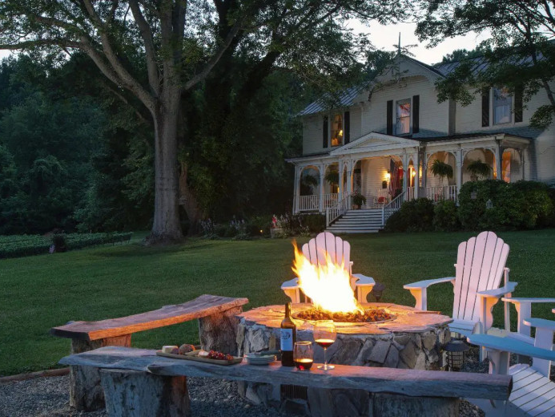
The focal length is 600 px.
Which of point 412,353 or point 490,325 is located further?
point 490,325

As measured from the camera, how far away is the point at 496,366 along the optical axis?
3154 mm

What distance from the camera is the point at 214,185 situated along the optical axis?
20877 millimetres

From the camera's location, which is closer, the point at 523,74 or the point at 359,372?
the point at 359,372

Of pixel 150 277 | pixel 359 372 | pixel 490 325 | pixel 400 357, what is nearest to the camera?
pixel 359 372

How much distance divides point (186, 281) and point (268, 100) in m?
12.7

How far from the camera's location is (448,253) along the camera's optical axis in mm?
12224

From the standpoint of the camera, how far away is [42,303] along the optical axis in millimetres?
9284

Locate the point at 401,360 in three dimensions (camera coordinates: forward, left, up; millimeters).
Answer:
(4093, -846, -1034)

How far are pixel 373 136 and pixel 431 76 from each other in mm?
2851

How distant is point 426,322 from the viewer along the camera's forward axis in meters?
4.46

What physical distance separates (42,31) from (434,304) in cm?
1389

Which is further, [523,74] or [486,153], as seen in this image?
[486,153]

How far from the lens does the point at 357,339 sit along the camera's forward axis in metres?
4.05

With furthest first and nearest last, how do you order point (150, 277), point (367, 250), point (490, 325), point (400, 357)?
point (367, 250), point (150, 277), point (490, 325), point (400, 357)

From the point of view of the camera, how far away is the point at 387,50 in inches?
770

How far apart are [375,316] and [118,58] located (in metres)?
17.4

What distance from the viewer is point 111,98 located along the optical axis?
66.8 feet

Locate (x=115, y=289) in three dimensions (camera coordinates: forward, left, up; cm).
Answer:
(1051, 283, -141)

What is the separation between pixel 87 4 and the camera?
16785mm

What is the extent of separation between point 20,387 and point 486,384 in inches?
147

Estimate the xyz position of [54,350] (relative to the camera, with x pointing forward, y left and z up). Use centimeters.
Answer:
(619, 230, -146)

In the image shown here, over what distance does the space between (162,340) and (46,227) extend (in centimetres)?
3348
